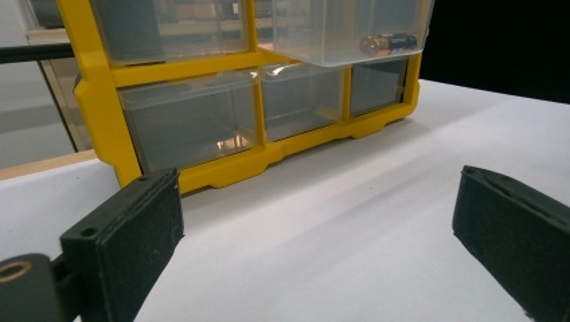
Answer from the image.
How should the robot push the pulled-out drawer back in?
Push its front gently and straight.
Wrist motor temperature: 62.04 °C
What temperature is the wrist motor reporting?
62.04 °C
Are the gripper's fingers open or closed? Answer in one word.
Open
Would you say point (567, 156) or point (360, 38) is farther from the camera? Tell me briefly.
Point (567, 156), it's more distant.
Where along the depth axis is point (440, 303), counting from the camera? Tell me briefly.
Roughly 167 mm from the viewpoint.
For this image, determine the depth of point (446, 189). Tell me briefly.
266 mm from the camera.
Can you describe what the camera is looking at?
A yellow-framed organizer with clear plastic drawers stands on a white surface. One of the upper drawers is pulled out and has a small copper and black item inside. Two dark gripper fingers show at the left and right edges of the photo.
